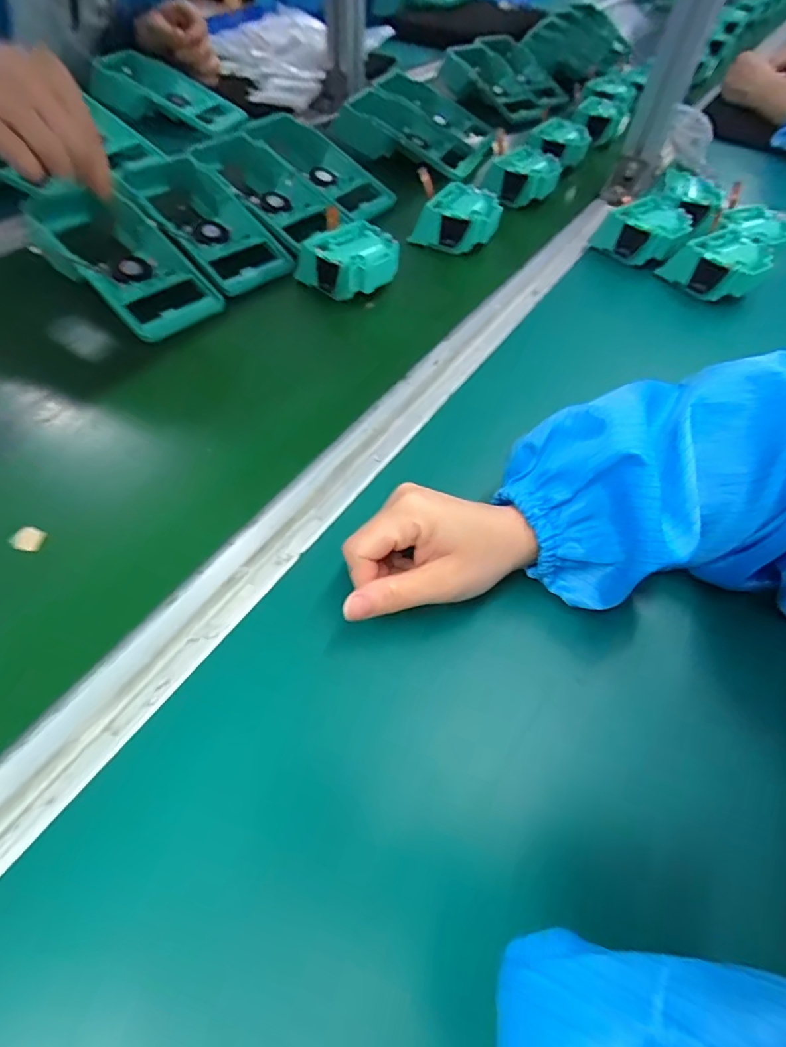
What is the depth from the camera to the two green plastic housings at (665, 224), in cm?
57.5
